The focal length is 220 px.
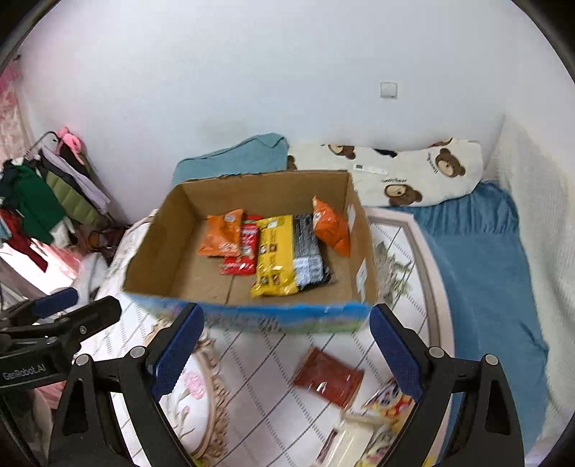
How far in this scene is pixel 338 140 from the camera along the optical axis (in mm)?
979

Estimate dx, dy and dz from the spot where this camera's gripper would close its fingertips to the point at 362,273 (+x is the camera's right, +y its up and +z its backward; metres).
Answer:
(0.098, -0.003, -0.151)

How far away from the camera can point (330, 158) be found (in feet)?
3.122

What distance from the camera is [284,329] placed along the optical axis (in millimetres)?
279

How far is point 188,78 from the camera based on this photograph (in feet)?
2.488

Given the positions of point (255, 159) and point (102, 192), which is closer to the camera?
point (255, 159)

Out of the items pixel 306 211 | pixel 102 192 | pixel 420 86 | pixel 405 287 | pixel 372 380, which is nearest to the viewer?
pixel 372 380

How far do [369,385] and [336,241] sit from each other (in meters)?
0.223

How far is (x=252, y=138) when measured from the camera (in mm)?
1016

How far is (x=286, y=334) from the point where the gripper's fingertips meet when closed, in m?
0.188

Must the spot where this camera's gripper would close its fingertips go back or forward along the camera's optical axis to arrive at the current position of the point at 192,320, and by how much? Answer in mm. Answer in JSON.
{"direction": "back", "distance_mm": 36}

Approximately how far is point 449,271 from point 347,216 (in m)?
0.224

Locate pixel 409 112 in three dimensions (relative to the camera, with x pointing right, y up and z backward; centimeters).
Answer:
(56.1, 59.9, -77.5)

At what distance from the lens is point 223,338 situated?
30.2 cm

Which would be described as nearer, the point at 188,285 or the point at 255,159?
the point at 188,285

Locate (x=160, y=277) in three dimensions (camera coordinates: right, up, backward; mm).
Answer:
(-210, -57, -324)

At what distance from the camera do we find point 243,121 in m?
0.959

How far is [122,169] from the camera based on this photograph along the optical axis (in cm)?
122.3

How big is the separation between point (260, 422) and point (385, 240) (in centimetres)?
36.4

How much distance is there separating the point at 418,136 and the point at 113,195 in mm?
2237

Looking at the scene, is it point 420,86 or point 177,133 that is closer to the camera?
point 420,86

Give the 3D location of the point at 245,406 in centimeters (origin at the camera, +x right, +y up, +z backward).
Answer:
(-5.8, -22.4, -24.3)

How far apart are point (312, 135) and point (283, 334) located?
955 millimetres

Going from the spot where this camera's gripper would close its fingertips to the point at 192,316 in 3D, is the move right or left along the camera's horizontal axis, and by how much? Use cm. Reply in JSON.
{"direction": "left", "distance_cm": 4.6}

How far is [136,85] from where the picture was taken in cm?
73.9

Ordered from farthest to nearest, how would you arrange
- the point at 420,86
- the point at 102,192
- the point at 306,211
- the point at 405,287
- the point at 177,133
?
1. the point at 102,192
2. the point at 177,133
3. the point at 420,86
4. the point at 306,211
5. the point at 405,287

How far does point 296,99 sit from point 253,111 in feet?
0.704
